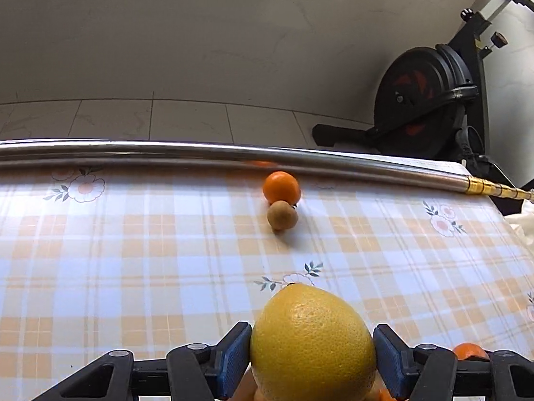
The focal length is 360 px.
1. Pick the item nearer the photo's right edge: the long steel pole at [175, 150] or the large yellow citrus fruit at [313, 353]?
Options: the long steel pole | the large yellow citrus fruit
the large yellow citrus fruit
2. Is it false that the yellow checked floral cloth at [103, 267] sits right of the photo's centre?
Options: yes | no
yes
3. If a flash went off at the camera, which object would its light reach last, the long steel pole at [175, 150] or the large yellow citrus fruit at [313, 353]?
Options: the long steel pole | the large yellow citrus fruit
the long steel pole
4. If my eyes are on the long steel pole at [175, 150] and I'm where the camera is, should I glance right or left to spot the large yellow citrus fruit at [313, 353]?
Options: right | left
right
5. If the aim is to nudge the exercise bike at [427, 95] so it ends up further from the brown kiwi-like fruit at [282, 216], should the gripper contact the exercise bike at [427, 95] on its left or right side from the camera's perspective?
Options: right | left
left
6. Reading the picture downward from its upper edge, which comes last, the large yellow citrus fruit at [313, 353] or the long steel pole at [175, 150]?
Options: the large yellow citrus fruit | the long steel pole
the large yellow citrus fruit
